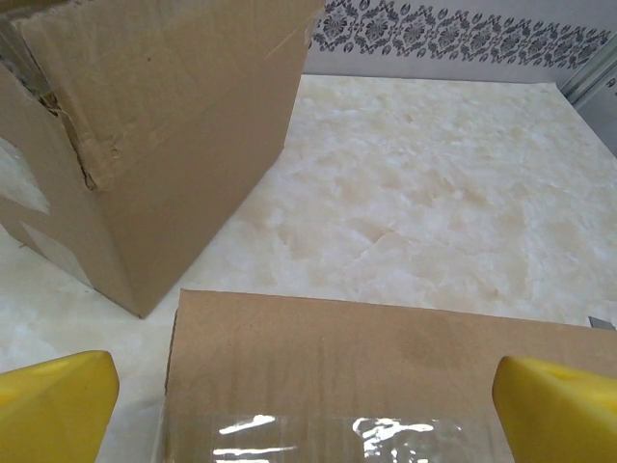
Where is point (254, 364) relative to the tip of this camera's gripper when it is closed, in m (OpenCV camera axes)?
(-0.019, 0.015, 0.050)

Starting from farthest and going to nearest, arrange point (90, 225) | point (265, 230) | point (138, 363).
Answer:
1. point (265, 230)
2. point (138, 363)
3. point (90, 225)

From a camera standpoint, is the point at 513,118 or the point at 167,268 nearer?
the point at 167,268

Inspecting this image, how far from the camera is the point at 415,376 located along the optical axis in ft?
0.510

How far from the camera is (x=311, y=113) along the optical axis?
473mm

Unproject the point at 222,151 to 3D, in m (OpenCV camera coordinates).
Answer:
(-0.054, -0.056, 0.256)

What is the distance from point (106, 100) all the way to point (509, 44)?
63.2 cm

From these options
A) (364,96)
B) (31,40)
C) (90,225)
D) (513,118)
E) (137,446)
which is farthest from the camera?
(513,118)

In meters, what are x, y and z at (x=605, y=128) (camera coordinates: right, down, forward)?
(0.543, -0.189, 0.671)

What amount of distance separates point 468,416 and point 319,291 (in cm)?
20.4

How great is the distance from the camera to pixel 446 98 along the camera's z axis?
57.1 cm

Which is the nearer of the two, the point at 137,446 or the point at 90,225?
the point at 90,225

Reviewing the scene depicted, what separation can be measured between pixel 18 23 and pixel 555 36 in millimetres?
722

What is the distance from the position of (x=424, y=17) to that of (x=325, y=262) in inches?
14.22

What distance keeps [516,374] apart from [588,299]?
45.1 centimetres

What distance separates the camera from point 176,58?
0.537ft

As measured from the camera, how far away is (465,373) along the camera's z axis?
0.528 feet

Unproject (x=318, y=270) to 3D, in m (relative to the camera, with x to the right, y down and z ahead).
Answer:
(0.016, 0.034, 0.361)

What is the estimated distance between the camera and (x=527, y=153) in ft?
1.811

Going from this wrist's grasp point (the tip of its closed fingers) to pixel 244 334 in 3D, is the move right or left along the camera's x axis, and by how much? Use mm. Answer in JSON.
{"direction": "left", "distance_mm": 23}

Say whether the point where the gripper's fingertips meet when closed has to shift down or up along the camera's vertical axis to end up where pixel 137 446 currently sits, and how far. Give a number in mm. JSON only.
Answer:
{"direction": "down", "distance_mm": 109}

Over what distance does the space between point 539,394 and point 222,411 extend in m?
0.100

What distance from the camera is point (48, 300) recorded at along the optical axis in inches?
11.26

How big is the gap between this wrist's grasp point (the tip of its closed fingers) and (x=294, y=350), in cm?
5.7

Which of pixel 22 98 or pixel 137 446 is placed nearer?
pixel 22 98

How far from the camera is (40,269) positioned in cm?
29.6

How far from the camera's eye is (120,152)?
161 mm
